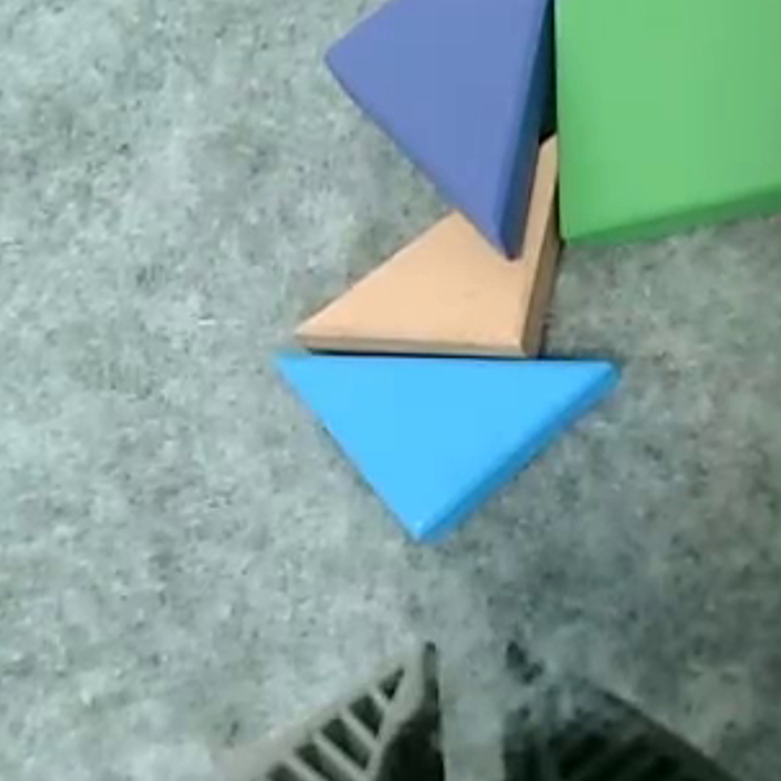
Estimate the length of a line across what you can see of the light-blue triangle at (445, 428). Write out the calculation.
Actual size ≈ 2.4 cm
Edge pixels: (443, 532), (447, 354)
Size in the image = √((447 - 443)² + (532 - 354)²) = 178 px
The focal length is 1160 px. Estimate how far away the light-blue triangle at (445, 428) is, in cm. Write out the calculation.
Distance = focal length · actual size / size in the image = 1160 · 2.4 / 178 = 15.6 cm
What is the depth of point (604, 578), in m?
0.156
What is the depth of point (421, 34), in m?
0.171
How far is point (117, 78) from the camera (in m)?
0.196
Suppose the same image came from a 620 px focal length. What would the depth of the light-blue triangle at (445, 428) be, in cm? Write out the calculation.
Distance = focal length · actual size / size in the image = 620 · 2.4 / 178 = 8.4 cm
